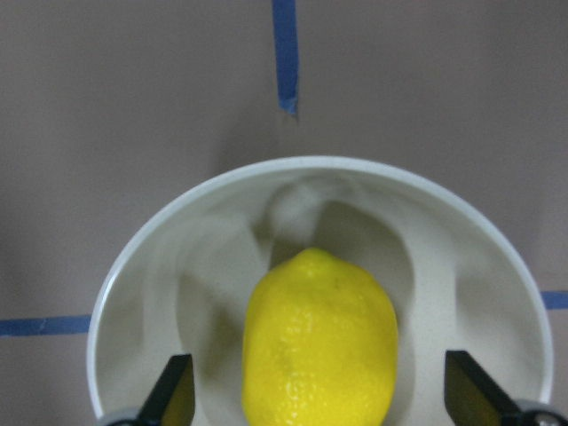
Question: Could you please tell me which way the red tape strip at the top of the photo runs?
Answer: The tape is blue, not red; it runs vertically.

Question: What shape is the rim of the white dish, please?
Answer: Round

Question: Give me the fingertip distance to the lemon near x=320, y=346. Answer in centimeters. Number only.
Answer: 1.8

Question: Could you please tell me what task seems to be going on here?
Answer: Picking up or placing a yellow fruit-like object

